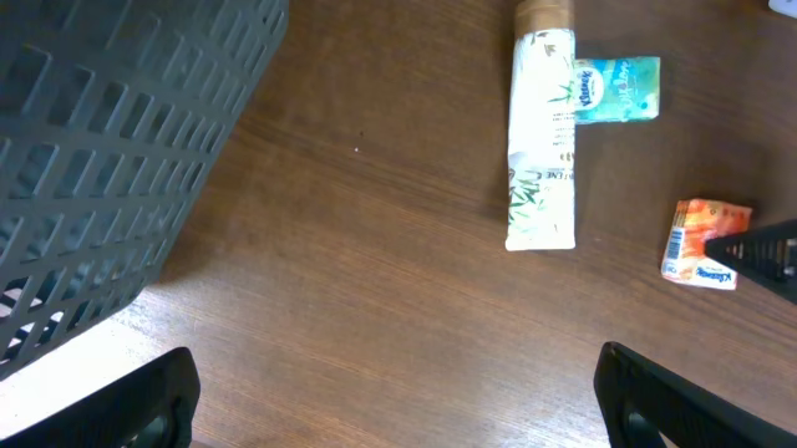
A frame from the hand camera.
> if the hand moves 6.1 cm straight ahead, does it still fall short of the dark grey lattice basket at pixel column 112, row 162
Yep
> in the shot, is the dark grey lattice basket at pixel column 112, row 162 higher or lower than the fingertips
Higher
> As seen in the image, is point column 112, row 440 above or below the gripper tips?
Below
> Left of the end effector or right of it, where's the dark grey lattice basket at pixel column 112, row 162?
left
